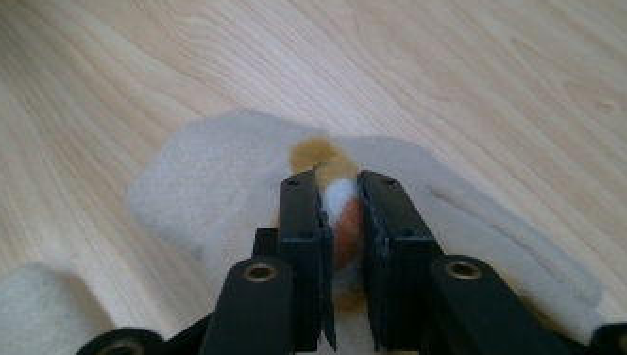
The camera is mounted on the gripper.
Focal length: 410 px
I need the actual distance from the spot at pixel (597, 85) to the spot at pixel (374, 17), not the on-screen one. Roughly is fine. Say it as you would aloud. five inches
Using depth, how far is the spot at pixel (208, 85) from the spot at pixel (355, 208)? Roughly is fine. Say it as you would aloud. six inches
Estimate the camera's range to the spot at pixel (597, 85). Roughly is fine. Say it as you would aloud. nine inches
